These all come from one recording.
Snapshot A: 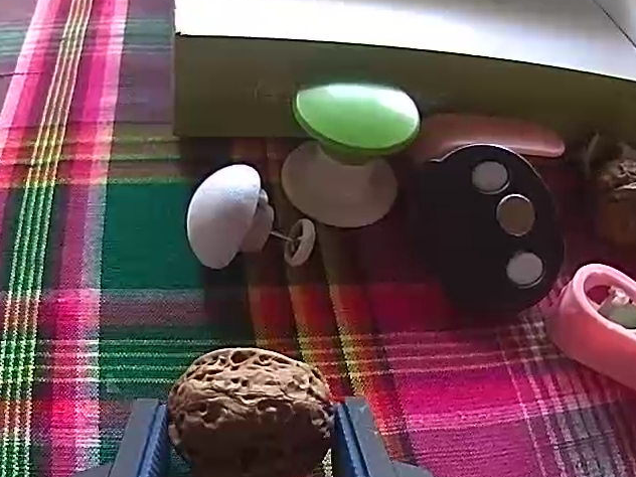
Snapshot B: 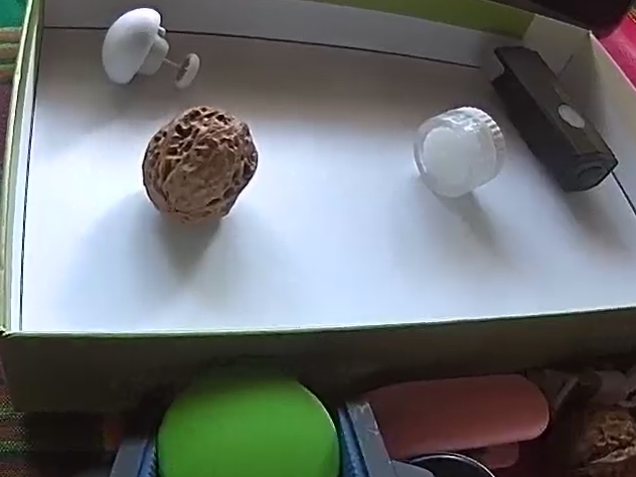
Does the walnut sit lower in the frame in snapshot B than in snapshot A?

no

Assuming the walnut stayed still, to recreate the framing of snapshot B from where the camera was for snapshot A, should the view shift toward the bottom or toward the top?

toward the bottom

